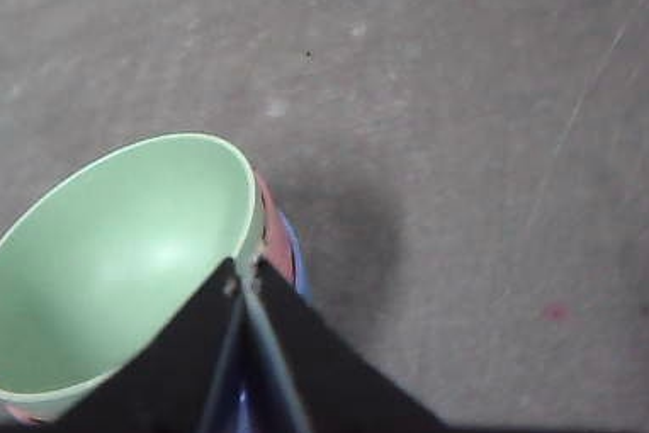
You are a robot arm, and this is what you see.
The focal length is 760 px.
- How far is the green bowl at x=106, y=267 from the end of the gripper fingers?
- 27.0 cm
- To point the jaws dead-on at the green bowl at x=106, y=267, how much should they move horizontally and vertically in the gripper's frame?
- 7.0 cm left and 13.5 cm down
